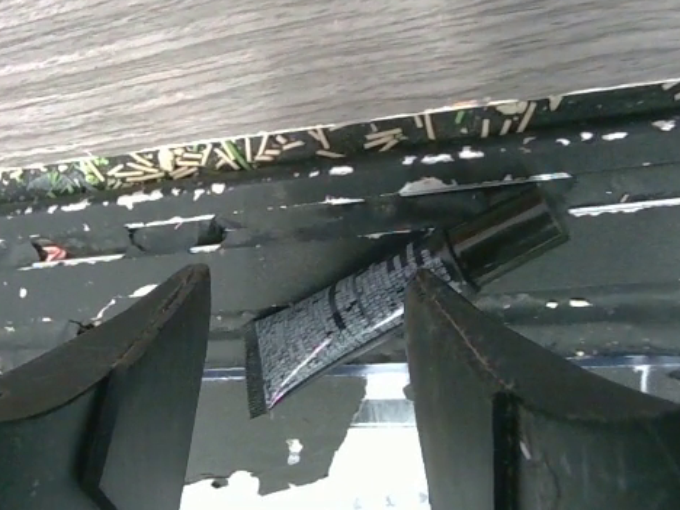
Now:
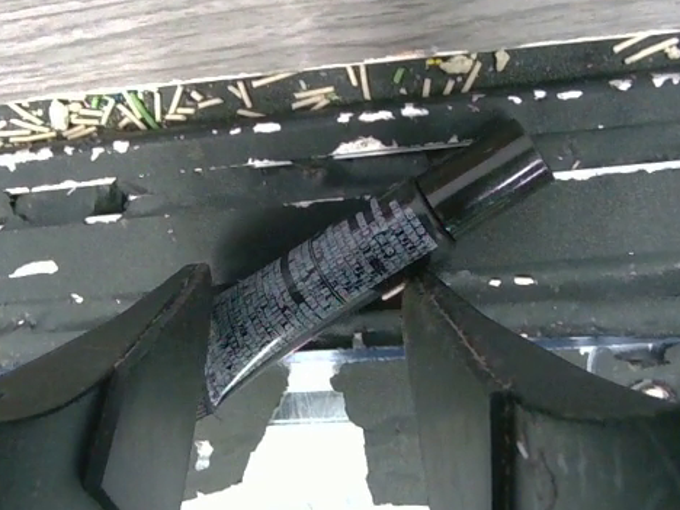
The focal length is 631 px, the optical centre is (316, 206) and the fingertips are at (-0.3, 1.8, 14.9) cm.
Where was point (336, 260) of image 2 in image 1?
[374, 296]
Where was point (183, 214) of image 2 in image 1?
[272, 244]
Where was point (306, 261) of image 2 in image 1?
[349, 294]
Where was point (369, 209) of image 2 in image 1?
[405, 254]
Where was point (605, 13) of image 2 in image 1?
[645, 61]
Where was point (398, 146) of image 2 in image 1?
[458, 184]
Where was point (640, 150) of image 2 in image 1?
out of view
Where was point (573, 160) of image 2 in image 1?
[621, 194]
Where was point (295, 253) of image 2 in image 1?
[341, 286]
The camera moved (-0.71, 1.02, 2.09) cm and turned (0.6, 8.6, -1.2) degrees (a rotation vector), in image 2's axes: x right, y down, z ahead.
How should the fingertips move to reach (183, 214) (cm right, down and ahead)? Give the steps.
Same point in image 1: (272, 244)
Lens distortion: small
With the camera's turn undone = (272, 244) rotated by (-0.6, -8.6, 1.2) degrees = (174, 250)
Parallax in y = 250 - 214 = 36 px
Pixels from centre = 250 - 206 = 44 px
Depth = (focal length * move down - pixels from centre * move ahead) / parallax = (631 * 1.02 - 44 * 2.09) / 36 = (643.62 - 91.96) / 36 = 551.66 / 36 = 15.3 cm
Right of the camera = (x - centre x) * depth / focal length = (183 - 316) * 15.3 / 631 = -3.2 cm
Down from the camera = (y - centre y) * depth / focal length = (214 - 206) * 15.3 / 631 = 0.2 cm
Offset = (right, down, depth) - fingertips = (-3.2, 0.2, 15.3) - (-0.3, 1.8, 14.9) = (-2.9, -1.6, 0.4) cm
Between the fingers? maybe
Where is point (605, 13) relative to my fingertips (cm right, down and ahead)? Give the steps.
Same point in image 1: (645, 61)
Lens distortion: small
With the camera's turn undone = (645, 61) rotated by (-0.6, -8.6, 1.2) degrees = (535, 82)
Parallax in x = 535 - 605 = -70 px
Pixels from centre = 535 - 316 = 219 px
Depth = (focal length * move right - pixels from centre * move ahead) / parallax = (631 * (-0.71) - 219 * 2.09) / (-70) = (-448.01 - 457.71) / (-70) = -905.72 / (-70) = 12.9 cm
Right of the camera = (x - centre x) * depth / focal length = (605 - 316) * 12.9 / 631 = 5.9 cm
Down from the camera = (y - centre y) * depth / focal length = (13 - 206) * 12.9 / 631 = -3.9 cm
Offset = (right, down, depth) - fingertips = (5.9, -3.9, 12.9) - (-0.3, 1.8, 14.9) = (6.2, -5.7, -2.0) cm
Between the fingers? no
